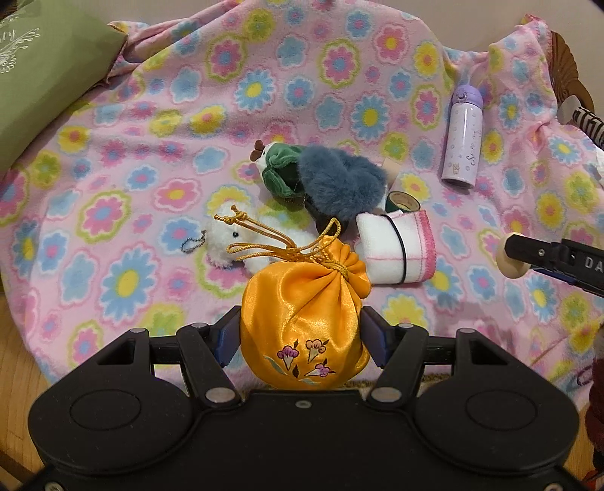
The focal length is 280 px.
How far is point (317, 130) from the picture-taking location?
420mm

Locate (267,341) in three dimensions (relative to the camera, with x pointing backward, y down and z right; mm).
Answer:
(-119, 42, -17)

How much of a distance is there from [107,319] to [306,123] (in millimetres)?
379

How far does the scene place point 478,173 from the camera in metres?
0.438

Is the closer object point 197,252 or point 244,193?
point 197,252

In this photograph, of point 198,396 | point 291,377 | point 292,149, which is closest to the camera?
point 198,396

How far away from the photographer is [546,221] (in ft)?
1.060

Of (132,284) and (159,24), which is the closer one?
(132,284)

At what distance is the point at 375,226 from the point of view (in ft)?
0.894

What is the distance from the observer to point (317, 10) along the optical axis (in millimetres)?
321

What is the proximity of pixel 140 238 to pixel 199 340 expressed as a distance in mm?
227

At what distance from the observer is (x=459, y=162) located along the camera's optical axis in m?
0.406

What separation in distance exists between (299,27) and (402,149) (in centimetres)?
26.5

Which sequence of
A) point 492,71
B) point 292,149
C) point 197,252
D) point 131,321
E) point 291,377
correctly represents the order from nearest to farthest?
1. point 291,377
2. point 131,321
3. point 197,252
4. point 292,149
5. point 492,71

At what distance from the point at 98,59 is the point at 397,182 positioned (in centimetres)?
53.8

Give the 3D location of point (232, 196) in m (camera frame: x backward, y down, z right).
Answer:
(-0.333, -0.061, -0.088)

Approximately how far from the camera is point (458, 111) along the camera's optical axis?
40.5 centimetres

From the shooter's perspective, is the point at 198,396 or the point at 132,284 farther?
the point at 132,284

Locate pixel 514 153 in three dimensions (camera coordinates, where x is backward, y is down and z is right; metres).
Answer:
(-0.383, -0.167, 0.377)

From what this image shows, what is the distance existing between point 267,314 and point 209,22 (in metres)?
0.443

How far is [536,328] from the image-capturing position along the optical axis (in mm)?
272

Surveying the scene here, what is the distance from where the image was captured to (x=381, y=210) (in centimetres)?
33.9

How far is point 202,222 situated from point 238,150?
0.151 meters
